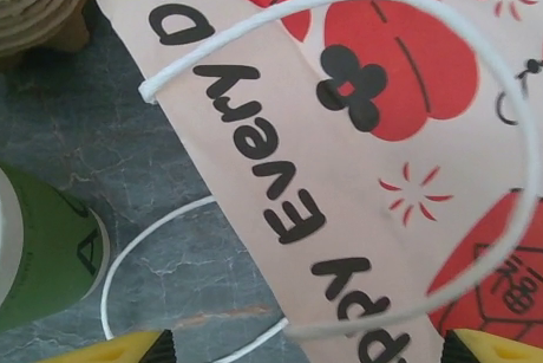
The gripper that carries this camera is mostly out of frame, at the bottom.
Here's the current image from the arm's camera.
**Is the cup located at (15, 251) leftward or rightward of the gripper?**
left

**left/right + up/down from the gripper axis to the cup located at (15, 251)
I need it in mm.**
Move the gripper 101 millimetres left and 20 millimetres down.

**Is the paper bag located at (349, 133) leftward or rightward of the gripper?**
right

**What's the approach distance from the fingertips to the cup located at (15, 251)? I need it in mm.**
About 63 millimetres.

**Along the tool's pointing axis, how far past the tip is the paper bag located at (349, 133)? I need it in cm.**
Still 7.7 centimetres.

